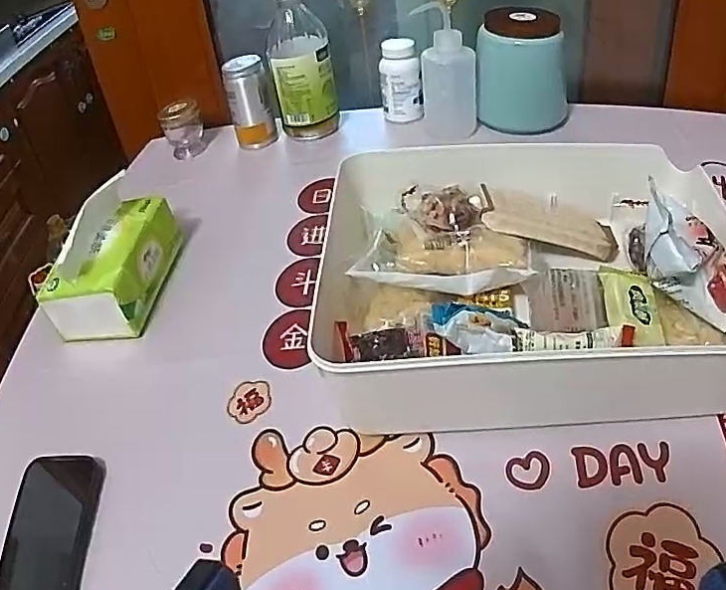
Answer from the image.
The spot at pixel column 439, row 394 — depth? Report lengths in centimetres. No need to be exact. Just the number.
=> 37
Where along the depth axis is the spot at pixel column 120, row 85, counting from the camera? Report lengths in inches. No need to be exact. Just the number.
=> 32
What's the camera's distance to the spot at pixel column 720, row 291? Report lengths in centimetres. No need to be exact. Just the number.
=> 39
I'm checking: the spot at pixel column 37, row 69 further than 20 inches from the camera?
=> yes
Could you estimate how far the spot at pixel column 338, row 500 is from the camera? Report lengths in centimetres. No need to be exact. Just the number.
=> 38
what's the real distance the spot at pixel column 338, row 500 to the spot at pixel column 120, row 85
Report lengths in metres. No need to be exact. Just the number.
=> 0.70
